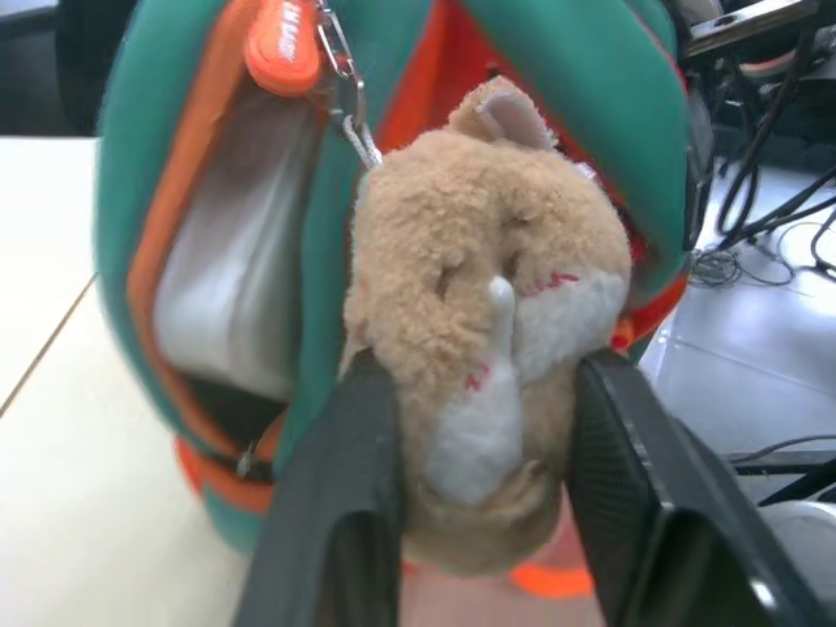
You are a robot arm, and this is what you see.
<question>width of the small tan plush bear? Tell me briefly.</question>
<answer>The small tan plush bear: about 4.2 centimeters.</answer>
<question>What is the longest measurement of the small tan plush bear? Tell me briefly.</question>
<answer>About 8.1 centimeters.</answer>
